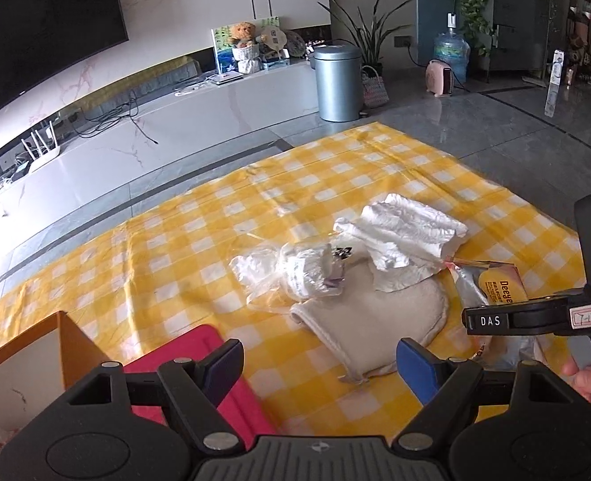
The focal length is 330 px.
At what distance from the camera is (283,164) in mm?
559

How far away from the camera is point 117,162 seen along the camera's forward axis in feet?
4.651

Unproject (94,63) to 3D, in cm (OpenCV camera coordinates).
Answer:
(-102.7, -90.5, 127.5)

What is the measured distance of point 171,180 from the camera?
56.46 inches

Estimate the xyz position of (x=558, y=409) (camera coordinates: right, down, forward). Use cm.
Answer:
(6.2, 3.9, 5.2)

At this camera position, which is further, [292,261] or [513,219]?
[513,219]

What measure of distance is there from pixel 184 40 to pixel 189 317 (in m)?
1.657

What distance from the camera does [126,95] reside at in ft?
4.886

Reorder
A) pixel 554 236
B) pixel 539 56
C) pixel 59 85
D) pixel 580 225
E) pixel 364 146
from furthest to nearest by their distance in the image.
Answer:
pixel 539 56 → pixel 59 85 → pixel 364 146 → pixel 554 236 → pixel 580 225

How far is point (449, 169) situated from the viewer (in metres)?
0.491

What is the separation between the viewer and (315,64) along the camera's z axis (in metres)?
1.522

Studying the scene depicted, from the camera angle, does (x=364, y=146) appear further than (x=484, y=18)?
No

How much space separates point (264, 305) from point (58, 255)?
4.298ft

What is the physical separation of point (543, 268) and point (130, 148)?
1.622 meters

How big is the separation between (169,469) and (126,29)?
68.62 inches

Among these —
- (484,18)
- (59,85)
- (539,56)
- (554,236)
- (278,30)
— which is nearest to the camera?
(554,236)

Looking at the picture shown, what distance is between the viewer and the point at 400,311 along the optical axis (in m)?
0.306

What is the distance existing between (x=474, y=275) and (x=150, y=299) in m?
0.350

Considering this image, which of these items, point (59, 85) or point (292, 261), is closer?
point (292, 261)

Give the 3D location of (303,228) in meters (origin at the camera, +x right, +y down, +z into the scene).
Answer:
(0.011, -0.015, 0.422)

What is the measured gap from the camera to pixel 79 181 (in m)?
1.358

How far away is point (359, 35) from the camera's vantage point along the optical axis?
166.6 cm

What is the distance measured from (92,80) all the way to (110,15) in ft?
1.203
